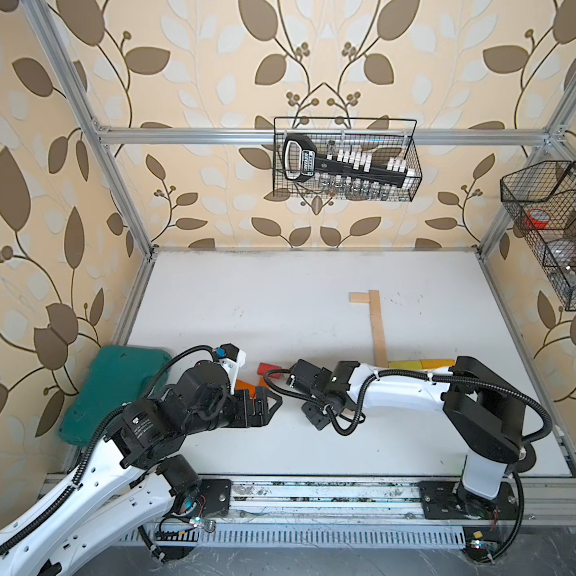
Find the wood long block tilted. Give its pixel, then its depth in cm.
(375, 310), 106.3 cm
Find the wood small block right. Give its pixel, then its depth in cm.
(355, 298), 109.2 cm
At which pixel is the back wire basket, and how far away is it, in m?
(401, 145), 0.938 m
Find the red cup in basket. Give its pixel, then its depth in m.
(537, 219), 0.819 m
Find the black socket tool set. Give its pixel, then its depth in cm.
(301, 161), 87.3 cm
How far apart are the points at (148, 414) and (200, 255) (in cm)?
79.0
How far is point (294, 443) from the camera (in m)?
0.844
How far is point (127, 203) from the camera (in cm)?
109.9
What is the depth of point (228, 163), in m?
1.011
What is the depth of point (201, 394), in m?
0.526
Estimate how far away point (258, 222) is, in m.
1.180
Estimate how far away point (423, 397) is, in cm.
51.3
